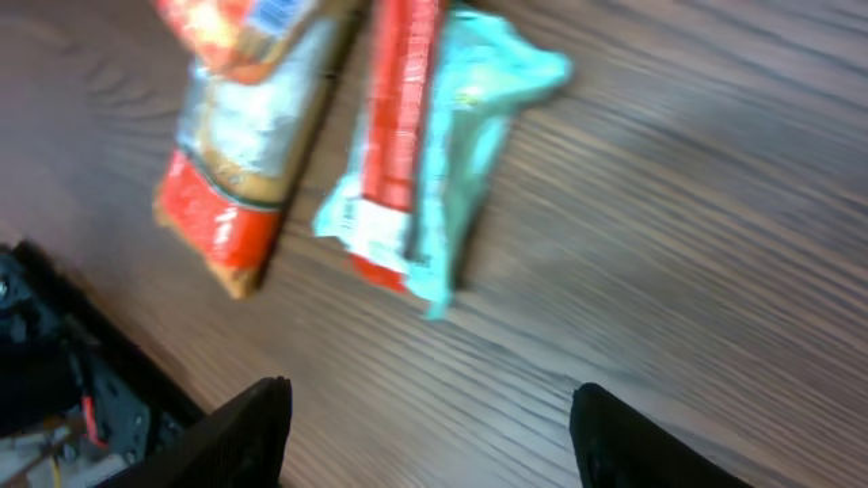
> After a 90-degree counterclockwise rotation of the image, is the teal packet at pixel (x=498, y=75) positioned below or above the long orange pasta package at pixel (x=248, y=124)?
Above.
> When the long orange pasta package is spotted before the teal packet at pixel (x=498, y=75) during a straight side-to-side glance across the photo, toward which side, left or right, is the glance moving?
Right.
